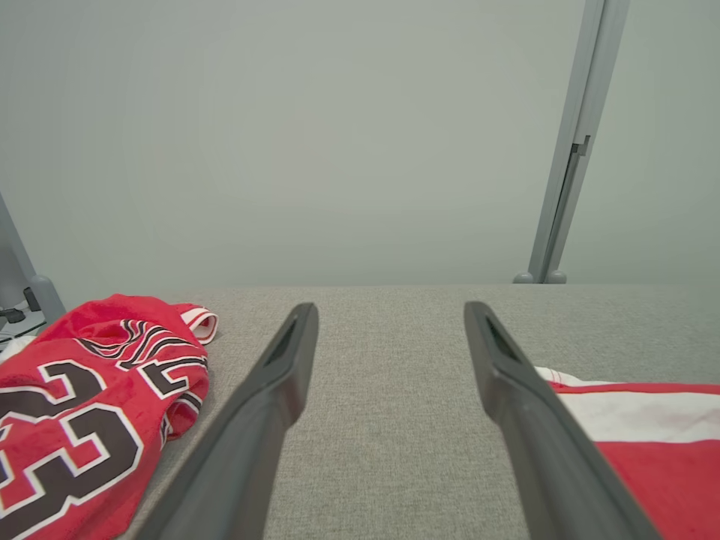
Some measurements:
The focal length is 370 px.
Prompt: Distance of pixel (175, 275) from the lens?
Response: 743 mm

Prompt: How much extra depth does pixel (136, 183) have over pixel (515, 82)?
Response: 100 mm

Prompt: Estimate the distance between the camera and pixel (559, 352).
Response: 290 mm

